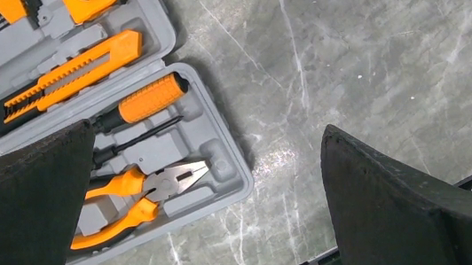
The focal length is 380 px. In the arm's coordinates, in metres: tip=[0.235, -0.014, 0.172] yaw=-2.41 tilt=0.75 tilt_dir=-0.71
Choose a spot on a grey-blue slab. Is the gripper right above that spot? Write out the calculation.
Grey-blue slab: at (371, 17)
Going straight down, the gripper lands at: (238, 78)
Gap right in the image: about 0.101 m
Gap up in the image: about 0.049 m
Image right, in the arm's axes = (cos(yaw), sin(yaw)) = (cos(-2.41), sin(-2.41)) = (-0.744, -0.668)
Image up, in the arm's axes = (-sin(yaw), cos(yaw)) = (0.668, -0.744)
Move = gap right * image right + gap up * image up = 0.101 * (-0.744, -0.668) + 0.049 * (0.668, -0.744) = (-0.042, -0.104) m
Goal = tip + move = (0.235, -0.014) + (-0.042, -0.104) = (0.193, -0.118) m
Length of the move = sqrt((-0.042)^2 + (-0.104)^2) = 0.112 m
Lined up (within 0.02 m)? 0.112 >= 0.02, so no
